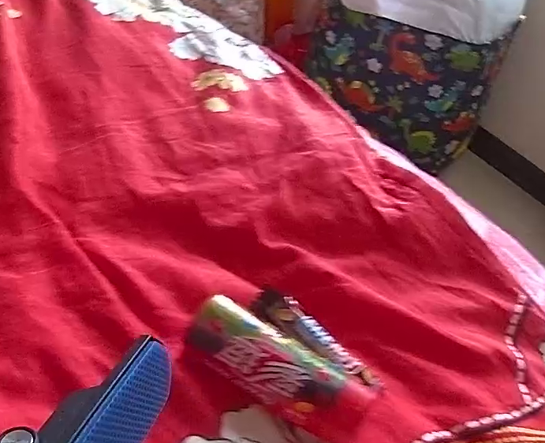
[request] Which has the larger distance to the camera, the surface at (x=263, y=36) or the surface at (x=363, y=95)? Reply in plain English.
[reply] The surface at (x=263, y=36) is deeper.
[request] how far away is the surface at (x=419, y=302) from the surface at (x=363, y=95)
Reply in plain English.
[reply] Around 97.2 centimetres.
[request] Is the surface at (x=536, y=228) nearer to the camera than the surface at (x=419, y=302), or the other way round? Reply in plain English.
[reply] the surface at (x=419, y=302)
[request] What's the additional depth of the surface at (x=503, y=0) compared with the surface at (x=58, y=88)? Reply in plain English.
[reply] The gap is 63.3 centimetres.
[request] distance from camera to the surface at (x=495, y=233)? Reply in plain English.
[reply] It's about 38.0 centimetres away.
